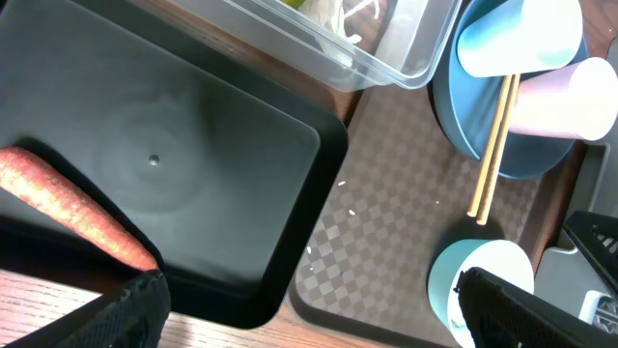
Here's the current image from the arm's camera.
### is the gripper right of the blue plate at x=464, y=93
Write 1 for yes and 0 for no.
0

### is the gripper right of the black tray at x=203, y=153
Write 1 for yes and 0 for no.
1

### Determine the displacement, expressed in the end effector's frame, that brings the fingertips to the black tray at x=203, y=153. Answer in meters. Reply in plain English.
In the end effector's own frame, reaching the black tray at x=203, y=153 takes a move of 0.090 meters left, 0.027 meters down and 0.172 meters forward.

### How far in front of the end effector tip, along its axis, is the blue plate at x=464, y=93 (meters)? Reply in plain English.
The approach depth from the fingertips to the blue plate at x=464, y=93 is about 0.281 meters.

